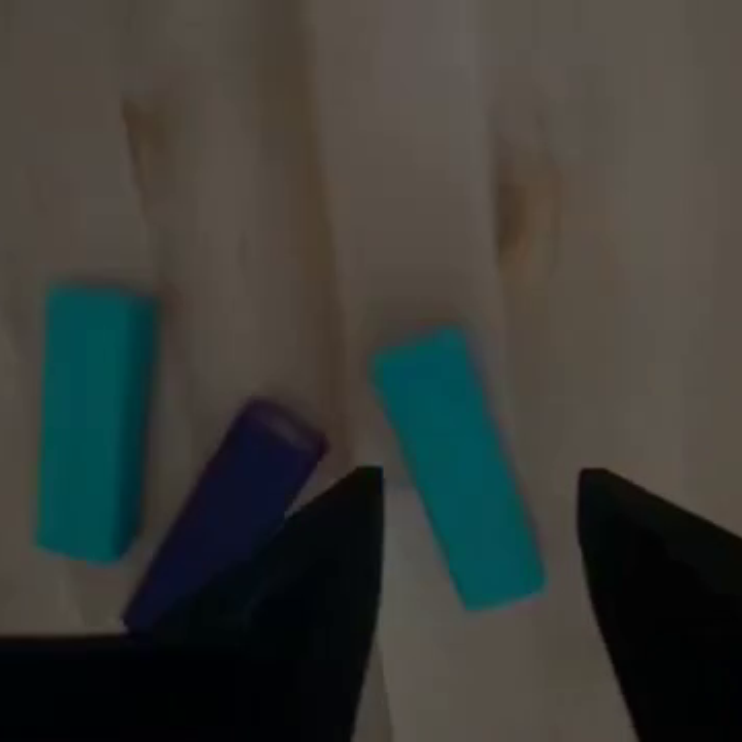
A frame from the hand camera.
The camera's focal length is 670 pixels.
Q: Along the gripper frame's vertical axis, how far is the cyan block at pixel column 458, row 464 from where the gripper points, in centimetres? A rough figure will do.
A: Move 3 cm down.
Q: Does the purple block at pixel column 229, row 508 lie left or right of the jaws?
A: Left, that's it.
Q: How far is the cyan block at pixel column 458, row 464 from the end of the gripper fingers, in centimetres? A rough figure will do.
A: That's about 6 cm.
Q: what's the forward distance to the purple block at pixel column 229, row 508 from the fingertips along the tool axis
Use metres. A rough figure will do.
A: The purple block at pixel column 229, row 508 is 0.06 m ahead.
